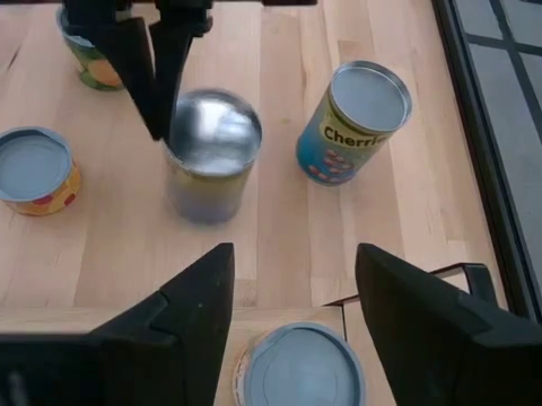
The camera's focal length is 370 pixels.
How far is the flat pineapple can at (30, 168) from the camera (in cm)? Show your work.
True size ≈ 6.9 cm
Edge pixels: (30, 128), (30, 214)
Apparent size = 214 − 128 = 86 px
Depth = focal length × true size / apparent size = 370 × 6.9 / 86 = 29.7 cm
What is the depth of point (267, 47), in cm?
41.3
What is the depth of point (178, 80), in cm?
21.7
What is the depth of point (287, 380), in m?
0.189
